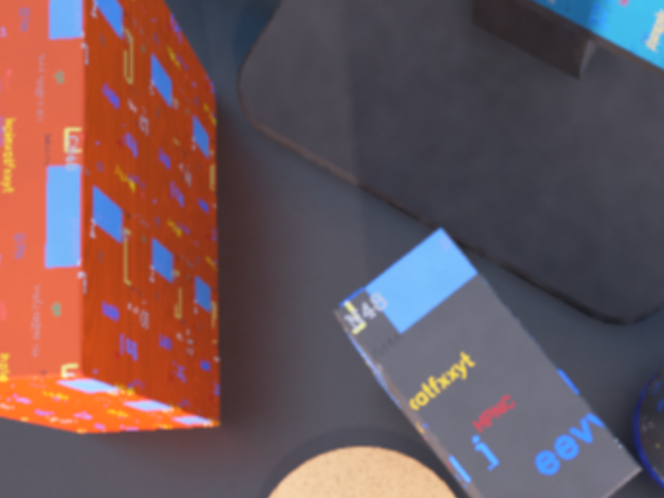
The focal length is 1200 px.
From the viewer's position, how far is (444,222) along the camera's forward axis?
1.727ft

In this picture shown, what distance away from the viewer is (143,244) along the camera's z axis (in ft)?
1.363

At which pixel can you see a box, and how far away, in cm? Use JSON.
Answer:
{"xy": [485, 395], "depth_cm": 33.7}

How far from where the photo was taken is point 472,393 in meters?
0.337

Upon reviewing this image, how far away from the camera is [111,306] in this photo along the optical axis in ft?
1.226

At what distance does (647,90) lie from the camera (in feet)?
1.737

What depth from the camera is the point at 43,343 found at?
0.343m

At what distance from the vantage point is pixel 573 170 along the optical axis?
0.525m

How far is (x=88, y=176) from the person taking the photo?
1.173 feet
